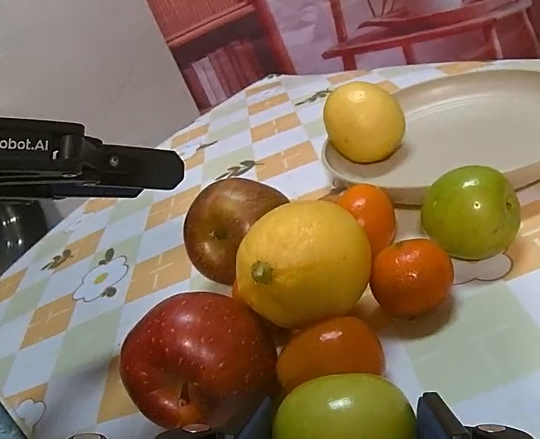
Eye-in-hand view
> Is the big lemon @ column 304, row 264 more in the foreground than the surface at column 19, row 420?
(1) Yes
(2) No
(1) Yes
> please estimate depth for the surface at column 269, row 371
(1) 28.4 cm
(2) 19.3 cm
(2) 19.3 cm
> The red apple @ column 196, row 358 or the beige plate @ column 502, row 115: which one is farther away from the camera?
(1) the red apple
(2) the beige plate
(2) the beige plate
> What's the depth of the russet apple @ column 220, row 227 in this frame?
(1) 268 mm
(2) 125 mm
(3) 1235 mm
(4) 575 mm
(1) 268 mm
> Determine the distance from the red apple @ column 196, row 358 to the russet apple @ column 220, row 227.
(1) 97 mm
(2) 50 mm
(1) 97 mm
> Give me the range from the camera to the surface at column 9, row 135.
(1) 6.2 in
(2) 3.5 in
(1) 6.2 in
